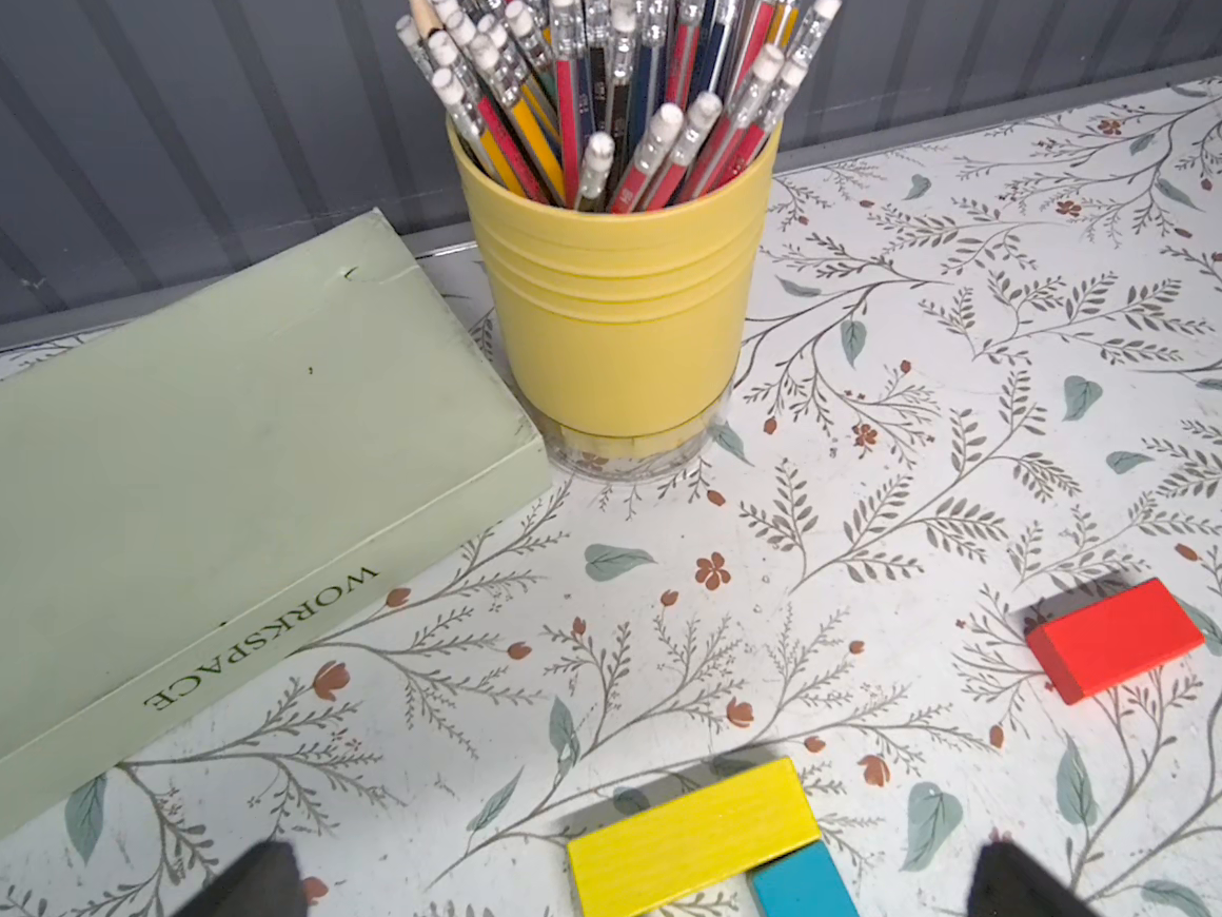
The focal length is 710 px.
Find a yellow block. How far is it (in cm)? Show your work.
Position in the image: (733, 824)
Endpoints: (577, 890), (805, 796)
Size in pixels = sqrt((805 - 577)**2 + (890 - 796)**2) = 247 px
Real size ~ 8.9 cm
Depth = focal length * real size / size in pixels = 710 * 8.9 / 247 = 25.6 cm
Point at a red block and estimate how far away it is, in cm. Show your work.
Position in the image: (1127, 636)
Endpoints: (1045, 669), (1183, 610)
Size in pixels = sqrt((1183 - 1045)**2 + (669 - 610)**2) = 150 px
Real size ~ 6.5 cm
Depth = focal length * real size / size in pixels = 710 * 6.5 / 150 = 30.8 cm
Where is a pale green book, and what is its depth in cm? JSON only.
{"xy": [158, 508], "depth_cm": 30.0}
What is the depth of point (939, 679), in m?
0.299
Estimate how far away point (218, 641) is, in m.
0.279
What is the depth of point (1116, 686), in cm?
28.4
